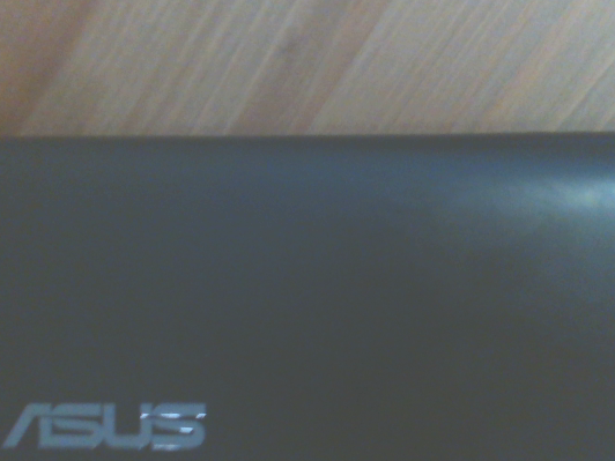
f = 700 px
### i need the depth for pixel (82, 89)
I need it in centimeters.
About 17.8 centimeters from the camera.

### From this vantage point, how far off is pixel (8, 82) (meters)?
Maybe 0.179 meters.

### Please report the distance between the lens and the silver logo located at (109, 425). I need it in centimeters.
Its depth is about 14.7 centimeters.

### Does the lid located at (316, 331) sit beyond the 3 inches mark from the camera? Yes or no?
Yes.

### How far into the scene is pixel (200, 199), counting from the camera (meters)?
I'd say 0.144 meters.

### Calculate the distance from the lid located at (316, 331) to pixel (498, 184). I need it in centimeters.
4.8 centimeters

